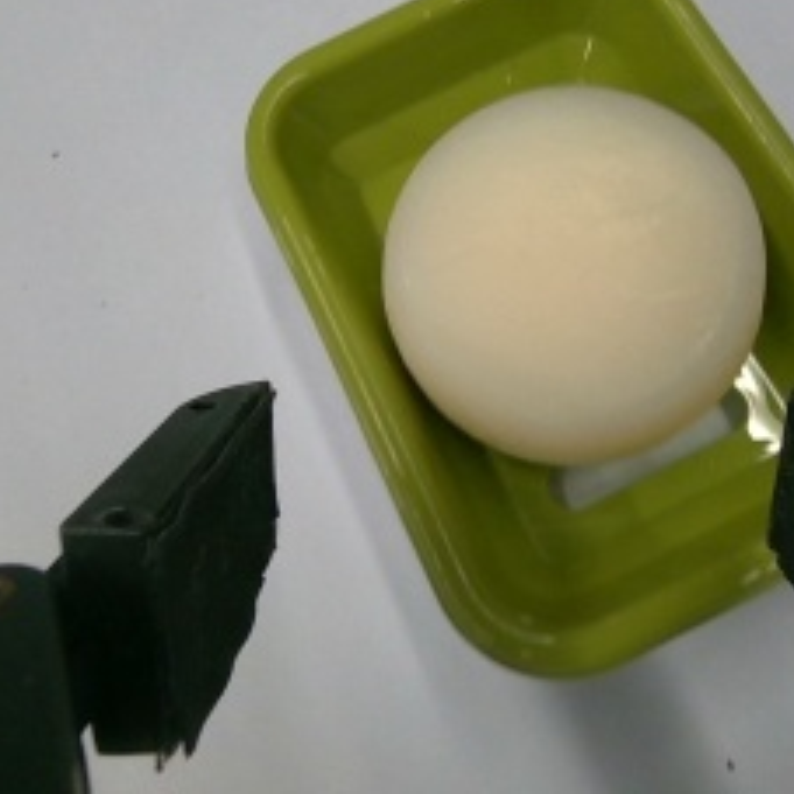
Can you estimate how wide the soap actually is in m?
0.064 m
